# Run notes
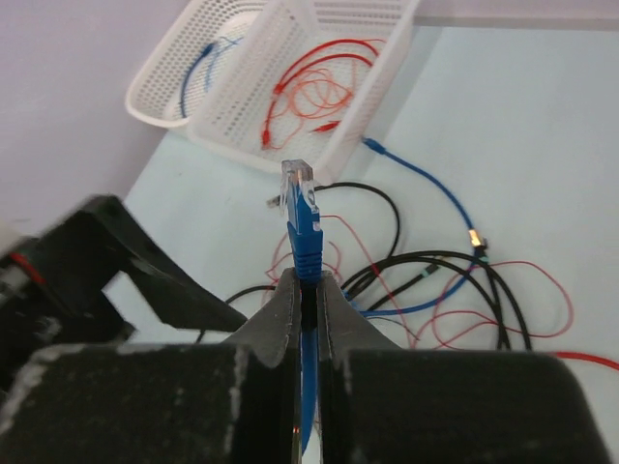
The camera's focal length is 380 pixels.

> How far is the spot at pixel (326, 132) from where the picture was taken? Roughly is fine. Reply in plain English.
The spot at pixel (326, 132) sits about 59 cm away.
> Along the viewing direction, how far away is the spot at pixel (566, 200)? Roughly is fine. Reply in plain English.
43 cm from the camera.
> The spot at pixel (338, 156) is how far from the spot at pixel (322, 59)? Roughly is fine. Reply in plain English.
That's roughly 25 cm.
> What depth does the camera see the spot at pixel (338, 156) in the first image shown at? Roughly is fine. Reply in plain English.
The camera is 51 cm from the spot at pixel (338, 156) in the first image shown.
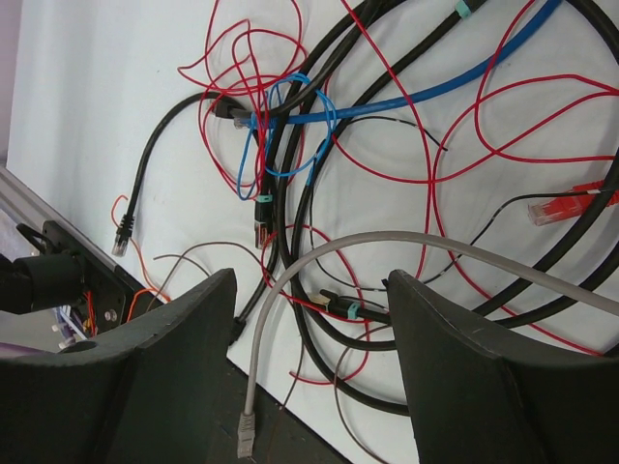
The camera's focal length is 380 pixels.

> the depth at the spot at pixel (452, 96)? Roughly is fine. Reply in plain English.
Roughly 23 cm.
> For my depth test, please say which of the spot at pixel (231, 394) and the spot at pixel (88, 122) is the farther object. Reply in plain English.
The more distant is the spot at pixel (88, 122).
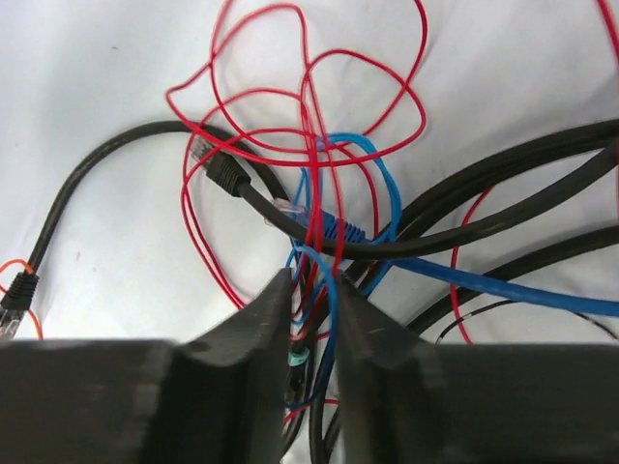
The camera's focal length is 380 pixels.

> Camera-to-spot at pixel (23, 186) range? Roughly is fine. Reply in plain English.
I'd estimate 24 cm.
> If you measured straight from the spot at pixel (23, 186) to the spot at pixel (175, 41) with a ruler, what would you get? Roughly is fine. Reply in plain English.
It comes to 15 cm.
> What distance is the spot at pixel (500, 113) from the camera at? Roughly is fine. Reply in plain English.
About 15 cm.
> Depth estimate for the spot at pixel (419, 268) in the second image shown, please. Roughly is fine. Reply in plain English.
Close to 24 cm.
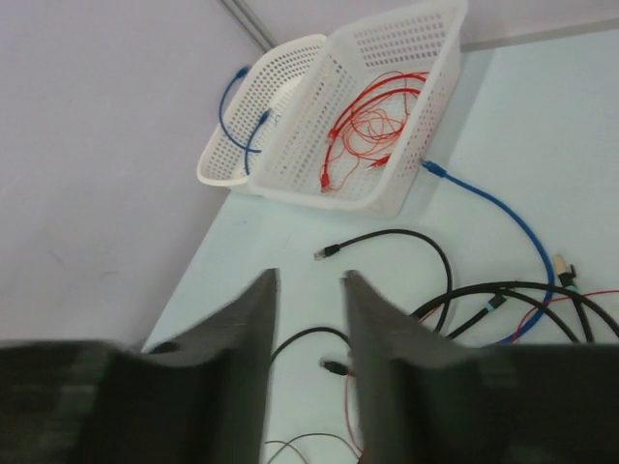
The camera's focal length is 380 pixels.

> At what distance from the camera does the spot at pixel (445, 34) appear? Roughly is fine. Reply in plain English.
56 cm or so.
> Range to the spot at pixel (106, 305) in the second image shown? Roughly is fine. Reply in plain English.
The camera is 43 cm from the spot at pixel (106, 305) in the second image shown.
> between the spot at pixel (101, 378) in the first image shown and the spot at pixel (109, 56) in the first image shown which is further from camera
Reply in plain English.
My answer is the spot at pixel (109, 56) in the first image shown.
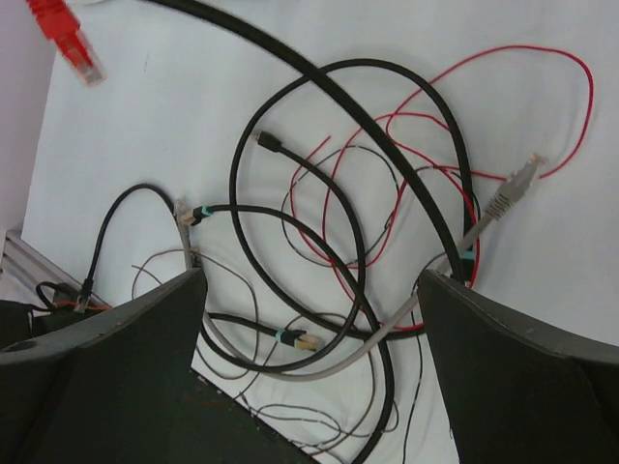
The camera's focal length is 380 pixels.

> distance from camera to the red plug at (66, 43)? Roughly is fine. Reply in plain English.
About 16 cm from the camera.
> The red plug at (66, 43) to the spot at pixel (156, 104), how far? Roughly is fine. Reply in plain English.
My estimate is 32 cm.
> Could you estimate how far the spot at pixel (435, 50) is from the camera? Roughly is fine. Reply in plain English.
Depth: 28 cm.
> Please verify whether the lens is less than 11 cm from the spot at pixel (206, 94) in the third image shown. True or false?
False
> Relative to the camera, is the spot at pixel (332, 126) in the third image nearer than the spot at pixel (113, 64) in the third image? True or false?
True
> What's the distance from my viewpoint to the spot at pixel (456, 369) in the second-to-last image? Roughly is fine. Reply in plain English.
I'd say 4 cm.
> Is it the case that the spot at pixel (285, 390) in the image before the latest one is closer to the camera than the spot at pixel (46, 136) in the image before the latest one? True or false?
True
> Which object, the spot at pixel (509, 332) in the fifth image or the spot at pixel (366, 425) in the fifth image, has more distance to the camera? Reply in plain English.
The spot at pixel (366, 425) in the fifth image is the farther one.
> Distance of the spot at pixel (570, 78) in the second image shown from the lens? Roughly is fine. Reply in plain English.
The spot at pixel (570, 78) in the second image shown sits about 19 cm away.
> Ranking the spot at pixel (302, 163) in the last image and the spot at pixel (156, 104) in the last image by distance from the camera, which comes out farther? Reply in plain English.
The spot at pixel (156, 104) in the last image is further.
